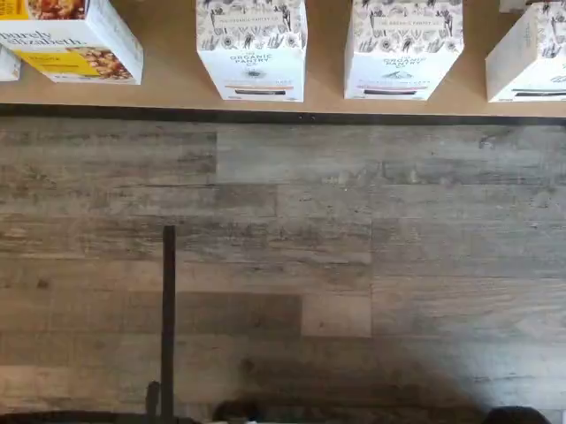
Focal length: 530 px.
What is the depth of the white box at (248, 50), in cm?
59.9
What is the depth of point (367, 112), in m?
0.782
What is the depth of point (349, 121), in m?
0.829
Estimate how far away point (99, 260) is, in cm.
84.3
